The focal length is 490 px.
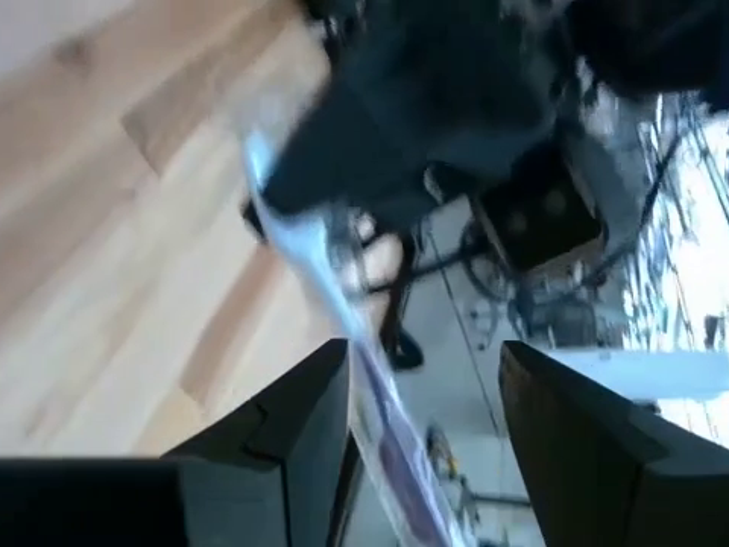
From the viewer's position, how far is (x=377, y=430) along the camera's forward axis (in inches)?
4.69

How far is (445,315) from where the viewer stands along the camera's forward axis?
3.809 metres

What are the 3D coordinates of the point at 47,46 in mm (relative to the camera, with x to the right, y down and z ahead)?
(-157, -113, 248)

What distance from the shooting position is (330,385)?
82mm

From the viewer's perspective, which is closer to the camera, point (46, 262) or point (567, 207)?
point (567, 207)

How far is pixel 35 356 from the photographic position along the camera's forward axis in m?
0.232

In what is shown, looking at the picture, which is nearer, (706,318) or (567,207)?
(567,207)

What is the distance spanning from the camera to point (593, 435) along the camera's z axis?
67mm

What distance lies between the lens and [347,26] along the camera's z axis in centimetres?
51.8

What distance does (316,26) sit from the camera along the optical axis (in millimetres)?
493

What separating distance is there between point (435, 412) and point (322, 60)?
3.216m

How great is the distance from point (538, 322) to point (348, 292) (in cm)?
497.6

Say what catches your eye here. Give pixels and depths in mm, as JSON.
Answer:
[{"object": "wrapped toothbrush", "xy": [381, 391], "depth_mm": 115}]

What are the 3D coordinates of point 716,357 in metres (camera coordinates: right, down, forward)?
(3.087, 0.740, 4.200)

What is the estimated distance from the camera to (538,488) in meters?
0.084

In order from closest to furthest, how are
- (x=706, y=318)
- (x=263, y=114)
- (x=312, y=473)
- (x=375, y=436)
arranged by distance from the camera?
(x=312, y=473)
(x=375, y=436)
(x=263, y=114)
(x=706, y=318)

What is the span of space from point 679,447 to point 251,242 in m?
0.352

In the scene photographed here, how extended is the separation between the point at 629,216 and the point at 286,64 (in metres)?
0.357
